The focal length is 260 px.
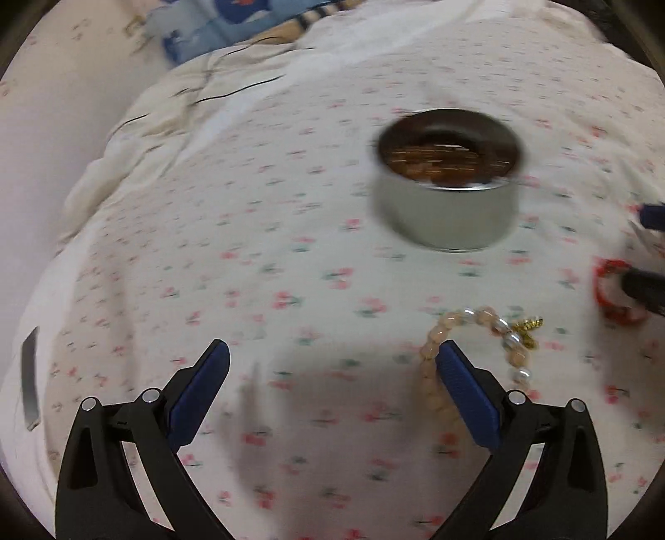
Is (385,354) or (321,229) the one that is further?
(321,229)

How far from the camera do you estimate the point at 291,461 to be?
118 mm

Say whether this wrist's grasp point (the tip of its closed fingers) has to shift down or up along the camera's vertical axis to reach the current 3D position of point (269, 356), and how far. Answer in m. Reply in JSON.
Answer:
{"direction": "down", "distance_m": 0.020}

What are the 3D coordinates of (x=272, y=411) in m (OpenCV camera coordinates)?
(-0.036, 0.087, 0.139)

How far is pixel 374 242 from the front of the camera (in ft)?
0.534

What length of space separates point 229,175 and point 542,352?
0.348m

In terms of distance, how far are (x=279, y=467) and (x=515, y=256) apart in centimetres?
18.8

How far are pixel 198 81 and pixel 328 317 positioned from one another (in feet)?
2.682

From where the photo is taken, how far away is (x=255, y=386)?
15.1 cm

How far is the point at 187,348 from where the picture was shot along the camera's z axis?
190mm

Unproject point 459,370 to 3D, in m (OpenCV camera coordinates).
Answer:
(0.050, 0.039, 0.086)

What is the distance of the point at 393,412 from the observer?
0.113m

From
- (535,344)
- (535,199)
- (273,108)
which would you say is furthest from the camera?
(273,108)

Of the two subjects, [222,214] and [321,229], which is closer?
[321,229]

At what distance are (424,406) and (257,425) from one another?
0.337 feet

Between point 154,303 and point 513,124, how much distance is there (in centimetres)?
40.0

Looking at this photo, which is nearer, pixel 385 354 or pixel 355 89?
pixel 385 354

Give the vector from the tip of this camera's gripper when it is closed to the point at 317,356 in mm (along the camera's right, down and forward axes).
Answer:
(-7, 14, 11)

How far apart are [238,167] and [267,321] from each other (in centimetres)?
21.8

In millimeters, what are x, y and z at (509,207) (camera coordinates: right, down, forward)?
(94, -33, 109)

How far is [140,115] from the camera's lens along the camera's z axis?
0.469 metres

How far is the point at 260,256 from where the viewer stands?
0.197 meters

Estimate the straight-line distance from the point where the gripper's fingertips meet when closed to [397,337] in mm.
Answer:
35

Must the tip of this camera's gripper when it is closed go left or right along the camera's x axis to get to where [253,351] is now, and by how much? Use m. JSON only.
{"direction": "left", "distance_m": 0.053}

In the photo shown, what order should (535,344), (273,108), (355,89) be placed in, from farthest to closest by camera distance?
(273,108) → (355,89) → (535,344)

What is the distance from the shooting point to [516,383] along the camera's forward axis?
92 mm

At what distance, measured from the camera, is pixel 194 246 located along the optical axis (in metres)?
0.235
